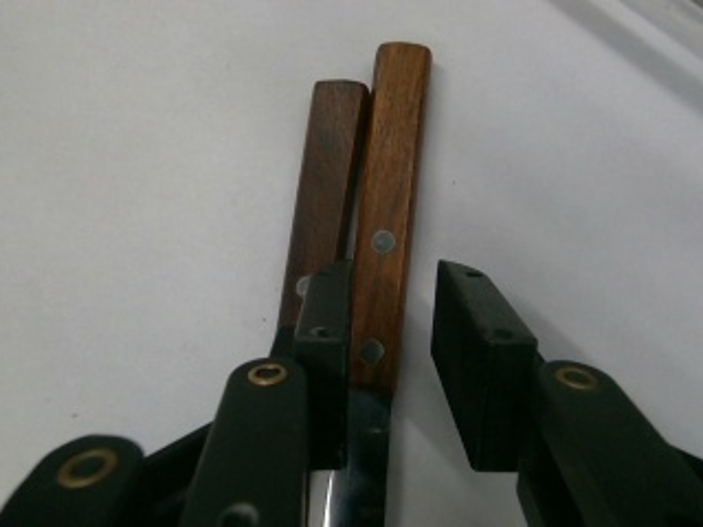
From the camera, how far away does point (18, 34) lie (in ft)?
0.517

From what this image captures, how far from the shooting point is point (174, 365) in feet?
0.410

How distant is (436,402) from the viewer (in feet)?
0.386

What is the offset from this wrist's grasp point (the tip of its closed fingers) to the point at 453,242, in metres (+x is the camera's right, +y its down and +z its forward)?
(0.020, -0.012, 0.017)

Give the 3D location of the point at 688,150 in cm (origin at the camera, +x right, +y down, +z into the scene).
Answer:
(9.3, -3.1, 13.1)

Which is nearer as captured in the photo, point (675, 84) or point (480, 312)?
point (480, 312)

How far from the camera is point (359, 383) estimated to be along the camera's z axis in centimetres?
9.5

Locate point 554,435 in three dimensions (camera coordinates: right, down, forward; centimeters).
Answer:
(2.5, 2.2, 6.0)

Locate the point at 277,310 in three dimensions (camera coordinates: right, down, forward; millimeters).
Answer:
(-20, 13, 127)

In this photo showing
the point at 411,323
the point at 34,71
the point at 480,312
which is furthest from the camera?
the point at 34,71

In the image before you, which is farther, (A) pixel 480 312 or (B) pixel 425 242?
(B) pixel 425 242

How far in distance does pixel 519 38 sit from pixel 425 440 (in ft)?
0.393

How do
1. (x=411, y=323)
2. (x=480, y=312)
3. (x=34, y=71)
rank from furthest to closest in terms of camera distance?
(x=34, y=71) → (x=411, y=323) → (x=480, y=312)

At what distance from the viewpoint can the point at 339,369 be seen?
2.81 inches

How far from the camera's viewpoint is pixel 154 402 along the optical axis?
0.123m

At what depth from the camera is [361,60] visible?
14.6cm

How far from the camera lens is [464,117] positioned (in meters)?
0.139

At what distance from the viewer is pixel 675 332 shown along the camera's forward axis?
0.120 metres

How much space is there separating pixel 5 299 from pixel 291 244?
0.083 meters

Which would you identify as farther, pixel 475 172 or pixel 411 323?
pixel 475 172

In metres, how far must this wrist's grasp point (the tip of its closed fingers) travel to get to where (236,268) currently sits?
0.044

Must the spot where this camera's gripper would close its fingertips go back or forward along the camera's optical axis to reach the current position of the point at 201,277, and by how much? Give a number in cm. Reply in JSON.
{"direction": "forward", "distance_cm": 1.9}

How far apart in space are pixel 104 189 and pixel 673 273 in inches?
6.27

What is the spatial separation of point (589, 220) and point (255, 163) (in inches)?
3.70

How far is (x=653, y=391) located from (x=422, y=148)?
86 millimetres

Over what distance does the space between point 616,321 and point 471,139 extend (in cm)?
6.2

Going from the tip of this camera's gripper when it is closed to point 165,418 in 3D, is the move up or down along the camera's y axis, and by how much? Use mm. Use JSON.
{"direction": "down", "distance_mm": 33}
